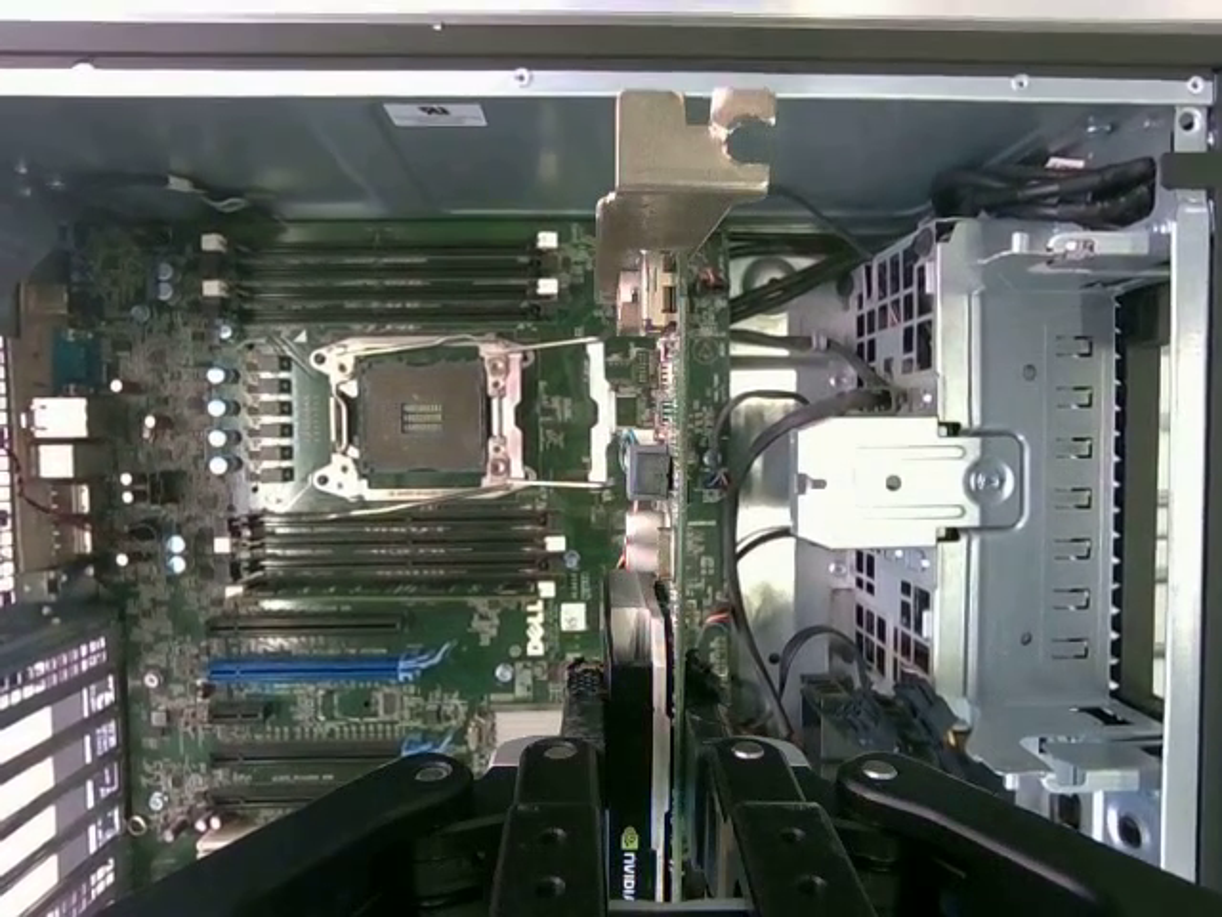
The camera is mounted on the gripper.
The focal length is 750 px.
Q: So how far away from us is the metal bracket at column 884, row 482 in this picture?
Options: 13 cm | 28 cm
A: 28 cm
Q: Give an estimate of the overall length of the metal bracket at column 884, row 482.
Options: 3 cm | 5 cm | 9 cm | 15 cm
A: 9 cm
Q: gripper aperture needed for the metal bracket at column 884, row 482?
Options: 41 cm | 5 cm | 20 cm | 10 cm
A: 5 cm
